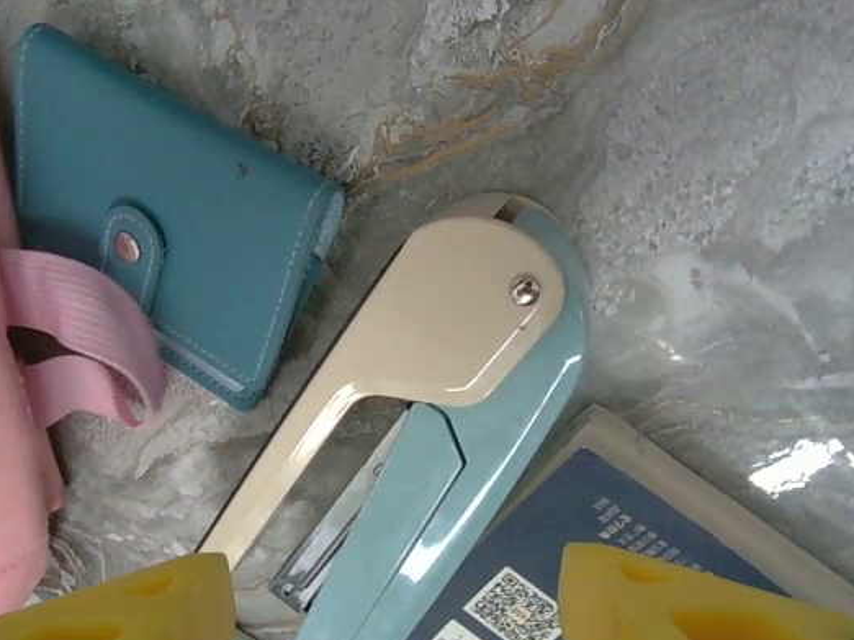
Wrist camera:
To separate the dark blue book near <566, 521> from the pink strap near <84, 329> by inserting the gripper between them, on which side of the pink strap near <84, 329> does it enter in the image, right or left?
right
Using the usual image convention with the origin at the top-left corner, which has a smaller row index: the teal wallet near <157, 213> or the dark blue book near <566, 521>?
the teal wallet
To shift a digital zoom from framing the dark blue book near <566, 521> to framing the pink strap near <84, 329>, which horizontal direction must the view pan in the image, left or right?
left
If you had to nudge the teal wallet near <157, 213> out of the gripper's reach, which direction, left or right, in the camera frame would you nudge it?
left
